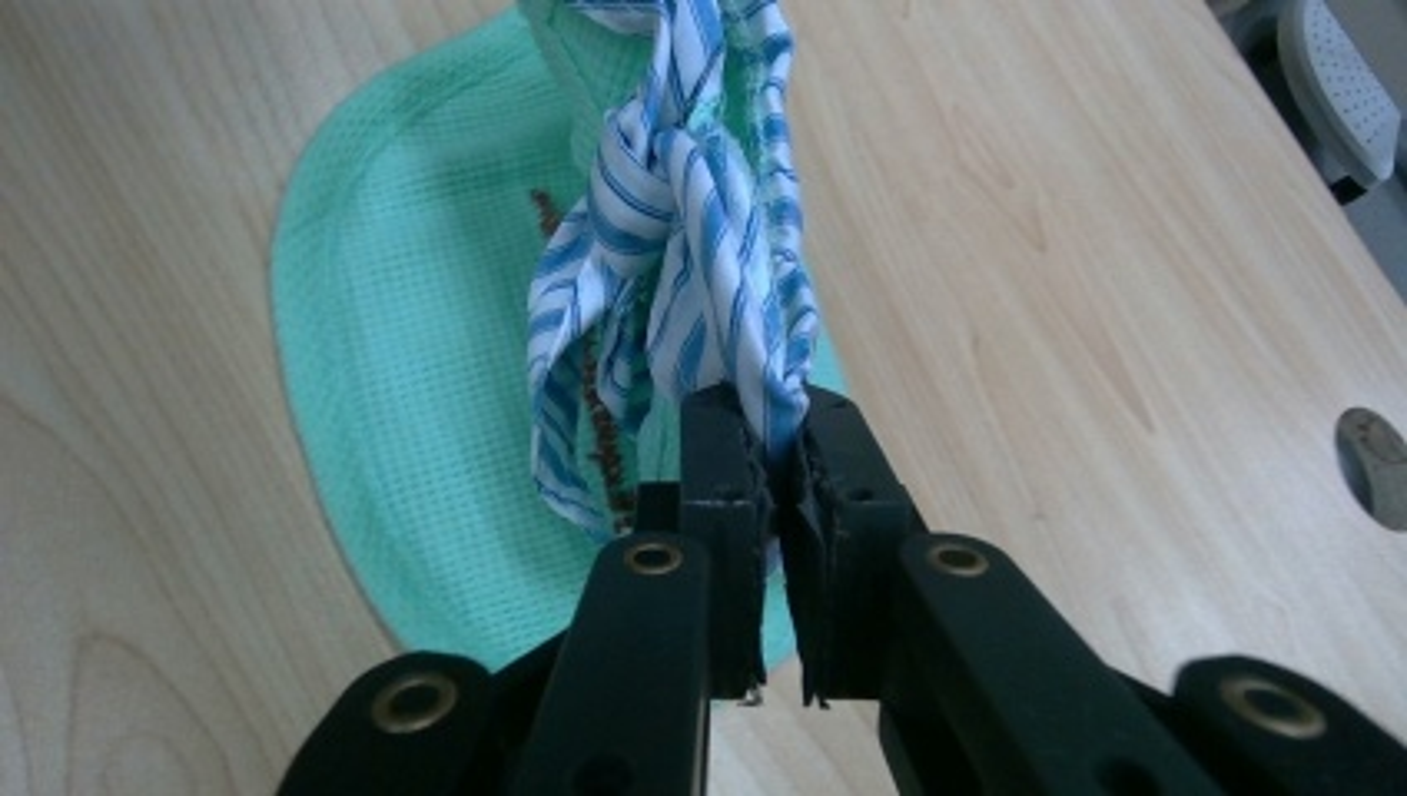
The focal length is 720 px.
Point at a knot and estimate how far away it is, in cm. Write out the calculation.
Pixel: (628, 194)
Opposite edges: (632, 140), (632, 276)
Size in pixels = 276 - 140 = 136 px
Actual size: about 1.9 cm
Distance from the camera = focal length * actual size / size in pixels = 720 * 1.9 / 136 = 10.1 cm
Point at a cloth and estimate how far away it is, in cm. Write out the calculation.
Pixel: (671, 273)
Opposite edges: (539, 268), (801, 268)
Size in pixels = 801 - 539 = 262 px
Actual size: about 3.8 cm
Distance from the camera = focal length * actual size / size in pixels = 720 * 3.8 / 262 = 10.4 cm
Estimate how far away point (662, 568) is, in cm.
6.8
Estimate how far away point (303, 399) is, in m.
0.154
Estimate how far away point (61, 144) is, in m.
0.154
